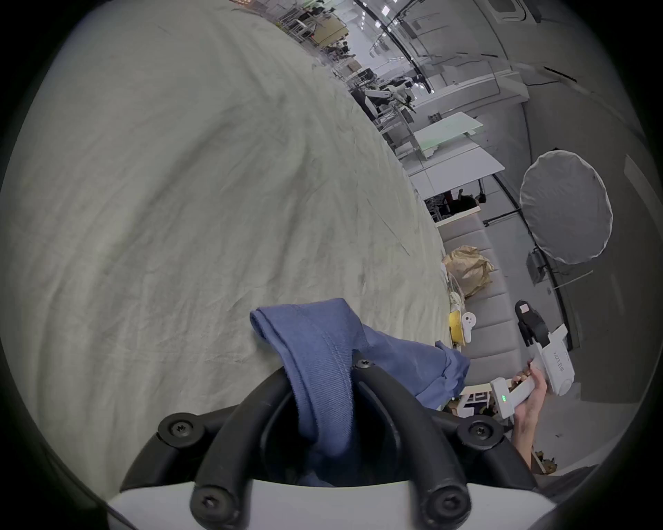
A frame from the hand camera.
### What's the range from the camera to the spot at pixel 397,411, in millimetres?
54 mm

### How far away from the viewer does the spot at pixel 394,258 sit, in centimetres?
33.4 cm

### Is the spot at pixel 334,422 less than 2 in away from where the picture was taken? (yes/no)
no

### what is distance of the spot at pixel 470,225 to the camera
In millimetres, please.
1144 mm

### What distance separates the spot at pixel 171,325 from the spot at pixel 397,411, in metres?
0.103 m

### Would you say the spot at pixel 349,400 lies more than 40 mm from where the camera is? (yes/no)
yes

